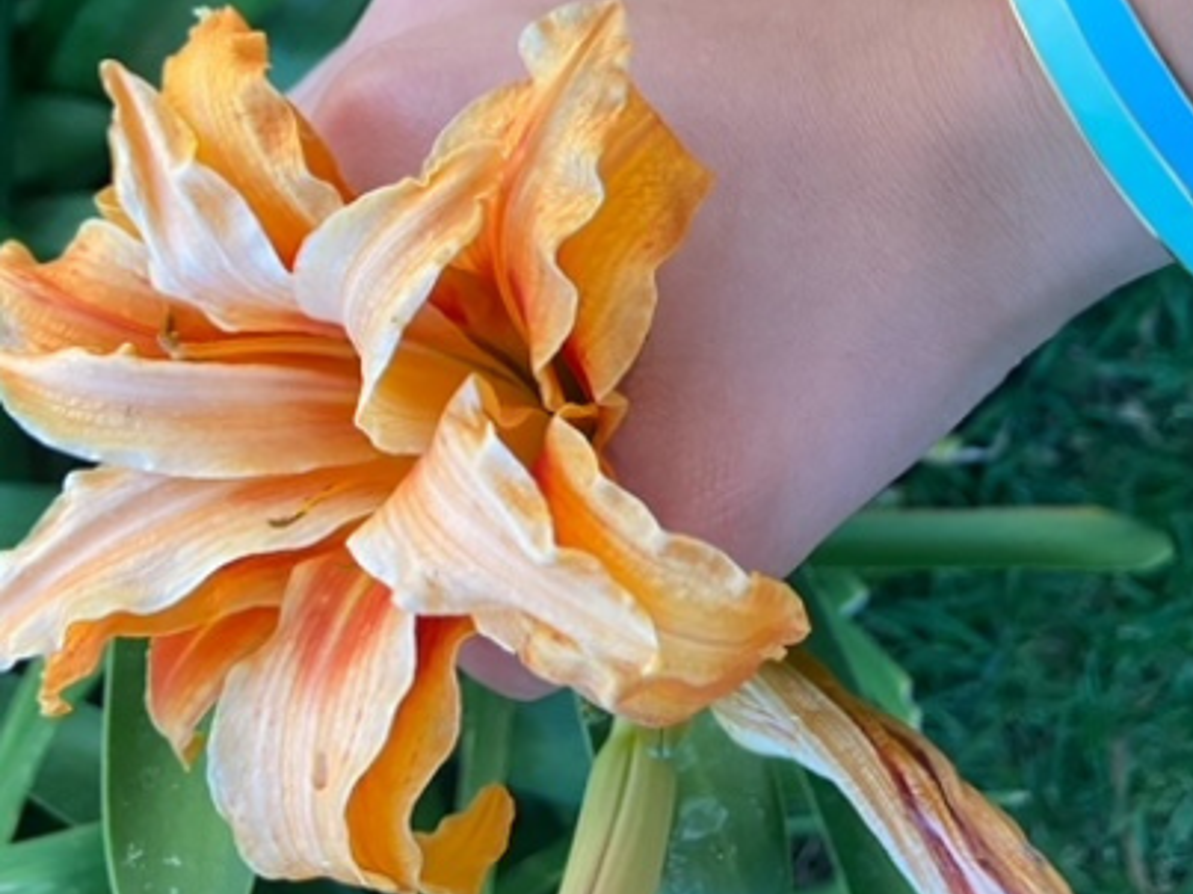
The physical width of the ruffled flower petal seen at (575,572) comes out to 2.2 cm.
